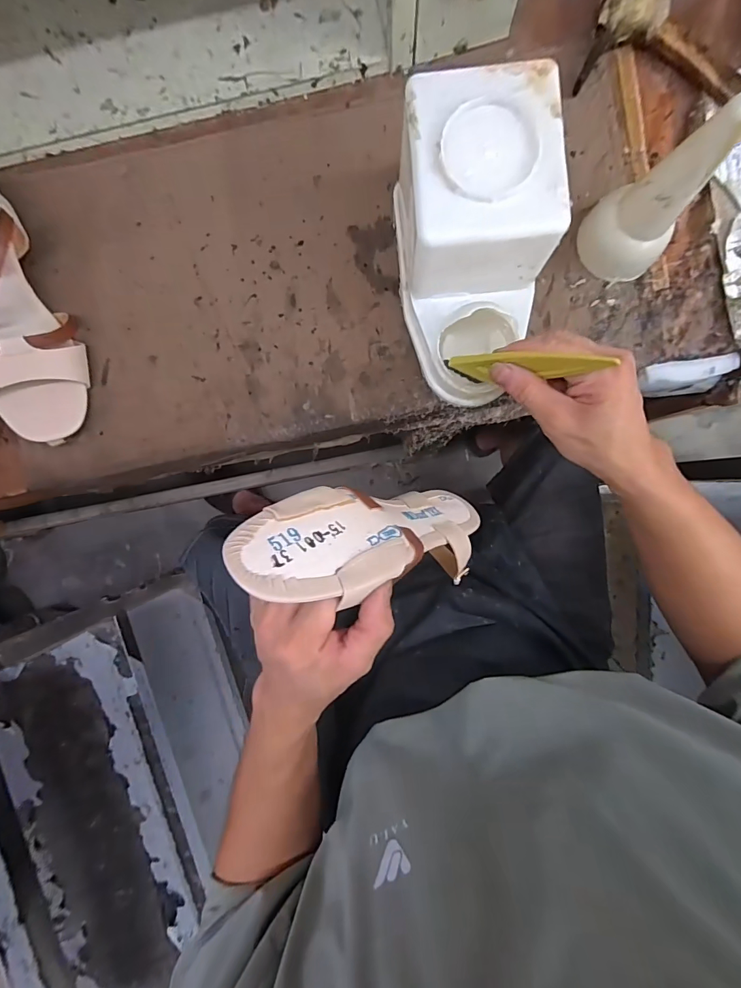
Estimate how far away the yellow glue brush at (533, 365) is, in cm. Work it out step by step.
Edges: (448, 368), (619, 362)
True span across the line of sight: about 12.1 cm
Span in the image = sqrt((619 - 448)^2 + (368 - 362)^2) = 171 px
Focal length: about 430 px
Depth = focal length * true span / span in the image = 430 * 12.1 / 171 = 30.4 cm
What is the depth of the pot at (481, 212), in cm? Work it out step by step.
Edges: (466, 68), (492, 402)
True span across the line of sight: about 25.8 cm
Span in the image = sqrt((492 - 466)^2 + (402 - 68)^2) = 335 px
Depth = focal length * true span / span in the image = 430 * 25.8 / 335 = 33.1 cm
